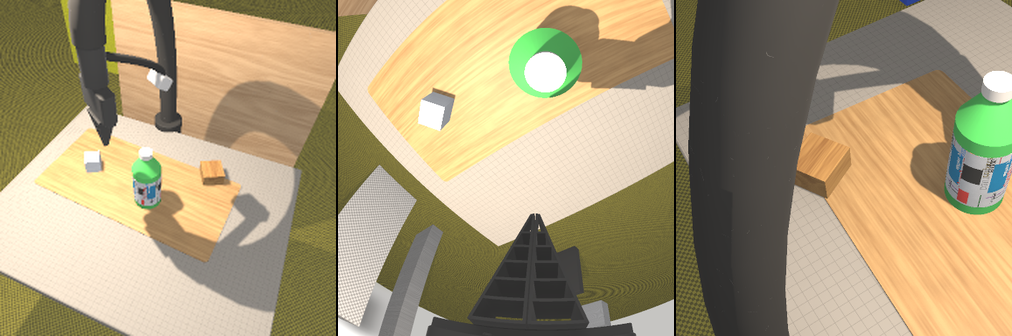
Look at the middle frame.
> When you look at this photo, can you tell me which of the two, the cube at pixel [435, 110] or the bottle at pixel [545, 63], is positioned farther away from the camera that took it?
the cube
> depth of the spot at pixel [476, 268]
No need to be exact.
about 221 cm
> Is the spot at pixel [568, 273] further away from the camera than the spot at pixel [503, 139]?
yes
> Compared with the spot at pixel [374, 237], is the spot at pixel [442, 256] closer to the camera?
no
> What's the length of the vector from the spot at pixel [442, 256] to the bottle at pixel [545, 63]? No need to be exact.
about 239 cm
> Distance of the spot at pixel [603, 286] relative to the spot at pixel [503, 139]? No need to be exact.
about 269 cm
